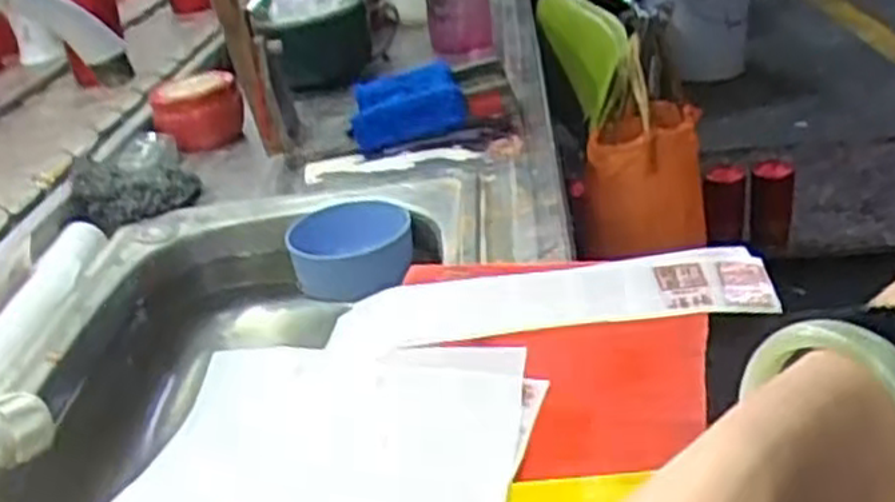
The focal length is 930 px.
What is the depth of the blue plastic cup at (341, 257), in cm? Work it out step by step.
Opposite edges: (285, 245), (413, 245)
True span: about 11.6 cm
Apparent span = 413 - 285 = 128 px
Depth = focal length * true span / apparent span = 930 * 11.6 / 128 = 84.3 cm
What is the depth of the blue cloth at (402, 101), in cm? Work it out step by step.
Opposite edges: (351, 126), (463, 93)
True span: about 12.5 cm
Apparent span = sqrt((463 - 351)^2 + (126 - 93)^2) = 117 px
Depth = focal length * true span / apparent span = 930 * 12.5 / 117 = 99.4 cm
